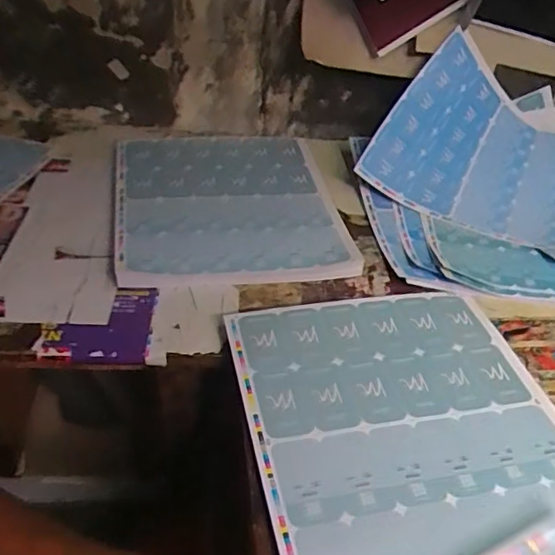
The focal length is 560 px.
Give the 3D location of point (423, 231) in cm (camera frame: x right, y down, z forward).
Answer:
(25.1, -7.9, 96.2)

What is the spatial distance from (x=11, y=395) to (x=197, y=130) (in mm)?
825

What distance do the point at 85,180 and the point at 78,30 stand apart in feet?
1.040

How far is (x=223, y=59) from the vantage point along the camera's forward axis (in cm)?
121.6

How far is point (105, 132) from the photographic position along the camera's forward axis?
4.035 ft

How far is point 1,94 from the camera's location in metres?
1.198

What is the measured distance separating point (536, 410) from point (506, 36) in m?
0.739

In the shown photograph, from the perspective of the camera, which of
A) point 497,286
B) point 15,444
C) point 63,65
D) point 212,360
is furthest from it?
point 15,444

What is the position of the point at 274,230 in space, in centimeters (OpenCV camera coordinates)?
(-0.5, -7.6, 91.0)

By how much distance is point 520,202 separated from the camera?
1.056m

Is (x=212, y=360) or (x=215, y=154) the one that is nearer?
(x=212, y=360)

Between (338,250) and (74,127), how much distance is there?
27.35 inches

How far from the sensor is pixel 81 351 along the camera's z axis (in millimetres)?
721

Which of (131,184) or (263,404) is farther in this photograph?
(131,184)

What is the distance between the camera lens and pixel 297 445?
1.954 feet

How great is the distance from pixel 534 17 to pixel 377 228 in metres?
0.476

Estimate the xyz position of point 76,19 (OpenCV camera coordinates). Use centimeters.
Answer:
(-39.4, -50.5, 109.3)

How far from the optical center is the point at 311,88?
1.152 metres

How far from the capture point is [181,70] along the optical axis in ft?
3.916

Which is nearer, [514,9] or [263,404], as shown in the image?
[263,404]

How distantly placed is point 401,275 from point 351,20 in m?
0.477

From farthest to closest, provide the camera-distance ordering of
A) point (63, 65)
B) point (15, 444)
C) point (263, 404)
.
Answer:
point (15, 444), point (63, 65), point (263, 404)

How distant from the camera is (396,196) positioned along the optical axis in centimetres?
101.7
